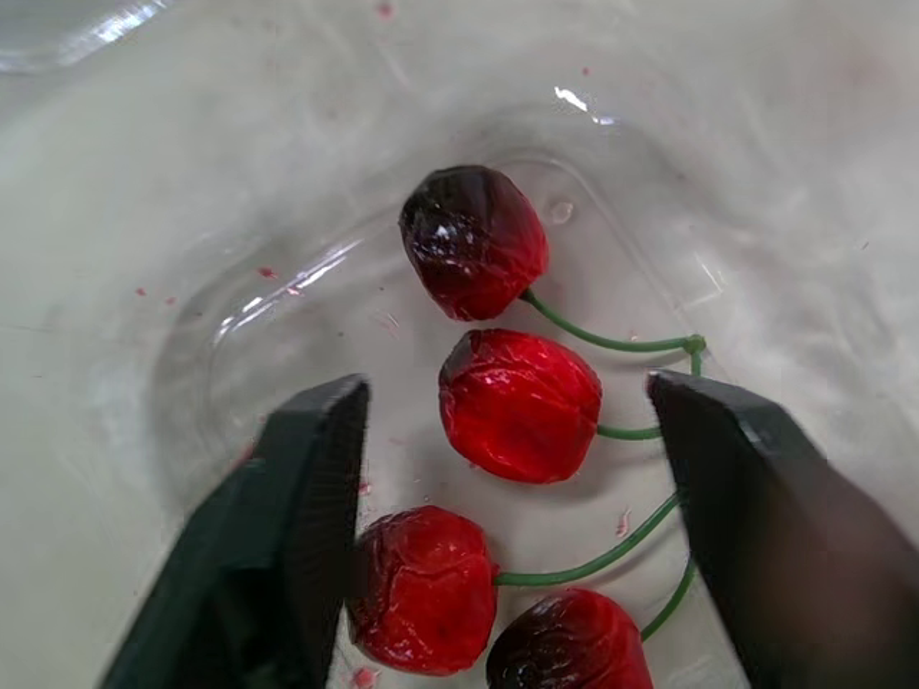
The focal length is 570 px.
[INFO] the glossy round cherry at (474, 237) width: 1.1 inches.
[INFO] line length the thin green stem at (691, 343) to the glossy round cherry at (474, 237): 2.1 inches.
